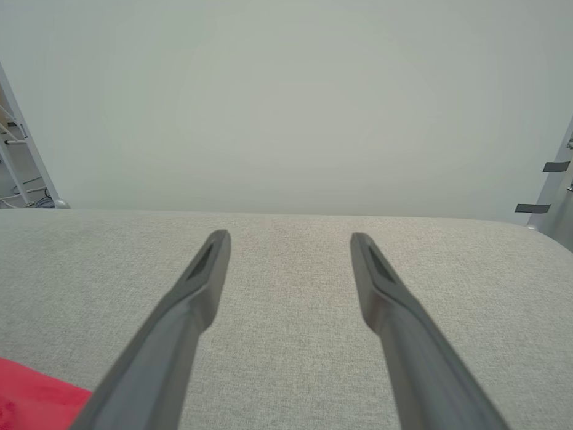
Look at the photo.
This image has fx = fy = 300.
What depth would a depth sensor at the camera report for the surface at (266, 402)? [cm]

22.9 centimetres

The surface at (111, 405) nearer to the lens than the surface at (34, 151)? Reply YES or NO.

YES

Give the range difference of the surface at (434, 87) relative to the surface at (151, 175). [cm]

-19.1 centimetres

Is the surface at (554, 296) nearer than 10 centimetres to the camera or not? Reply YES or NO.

NO

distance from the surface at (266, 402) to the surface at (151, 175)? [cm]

63.2 centimetres

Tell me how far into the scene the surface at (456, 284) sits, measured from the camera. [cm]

33.3 centimetres

